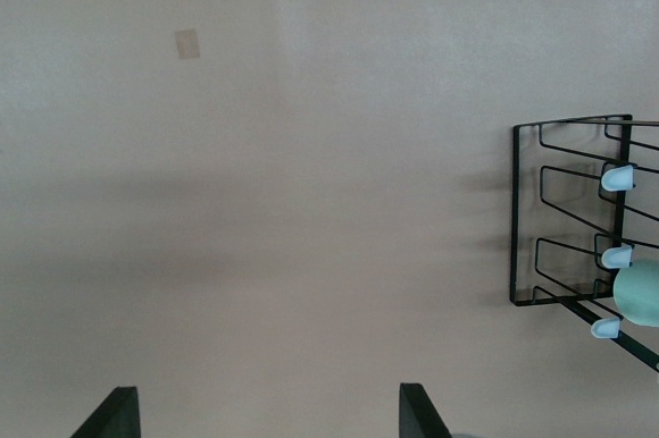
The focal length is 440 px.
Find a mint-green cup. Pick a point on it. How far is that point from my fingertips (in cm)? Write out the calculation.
Where the fingertips would meet: at (271, 392), depth ~ 16.4 cm
Mint-green cup: at (637, 280), depth ~ 40.0 cm
Ahead = object depth - fingertip depth = 40.0 - 16.4 = 23.6 cm
Right of the fingertips ~ 32.1 cm
Down from the fingertips ~ -1.2 cm
Distance = sqrt(ahead**2 + right**2 + down**2) = sqrt(23.6**2 + 32.1**2 + (-1.2)**2) = 39.9 cm
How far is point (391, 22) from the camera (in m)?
0.473
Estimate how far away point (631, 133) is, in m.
0.502
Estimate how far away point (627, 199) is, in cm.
52.4
